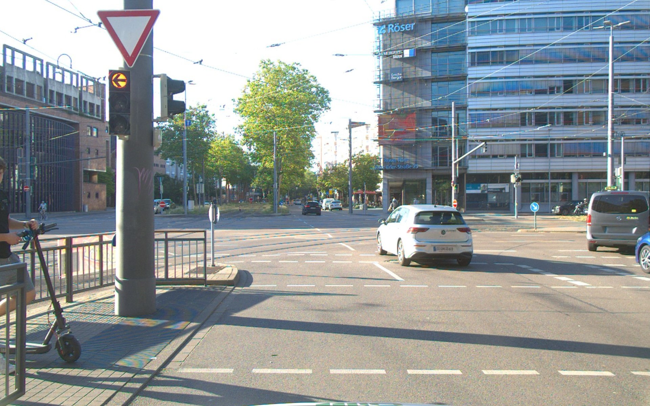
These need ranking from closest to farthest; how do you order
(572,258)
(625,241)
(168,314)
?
(168,314)
(572,258)
(625,241)

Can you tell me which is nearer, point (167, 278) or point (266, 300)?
point (266, 300)

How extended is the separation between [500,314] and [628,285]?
14.2 ft

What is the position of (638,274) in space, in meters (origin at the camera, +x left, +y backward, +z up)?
(-6.71, -11.89, -1.56)

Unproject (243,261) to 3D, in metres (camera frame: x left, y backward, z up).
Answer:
(2.23, -14.04, -1.52)

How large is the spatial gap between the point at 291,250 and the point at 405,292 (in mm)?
8454

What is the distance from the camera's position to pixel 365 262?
13.9 meters

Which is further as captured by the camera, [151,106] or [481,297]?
[481,297]

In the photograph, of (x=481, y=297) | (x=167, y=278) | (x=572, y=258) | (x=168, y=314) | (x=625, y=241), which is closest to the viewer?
(x=168, y=314)

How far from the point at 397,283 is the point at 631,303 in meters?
3.90

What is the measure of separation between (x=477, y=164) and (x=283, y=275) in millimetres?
52247

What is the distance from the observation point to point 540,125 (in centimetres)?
5964

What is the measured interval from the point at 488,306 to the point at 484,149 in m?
54.5

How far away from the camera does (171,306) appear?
7.90 m

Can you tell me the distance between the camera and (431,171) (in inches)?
2477

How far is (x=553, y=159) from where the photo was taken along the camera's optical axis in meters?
59.3

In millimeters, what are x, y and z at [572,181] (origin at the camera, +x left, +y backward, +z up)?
(-26435, -59627, 1854)

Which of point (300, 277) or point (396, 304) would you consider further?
point (300, 277)

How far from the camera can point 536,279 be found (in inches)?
441

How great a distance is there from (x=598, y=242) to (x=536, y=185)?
47.0m

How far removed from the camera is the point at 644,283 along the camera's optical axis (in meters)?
10.7

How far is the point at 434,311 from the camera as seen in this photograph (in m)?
7.75

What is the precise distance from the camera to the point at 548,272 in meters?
12.3
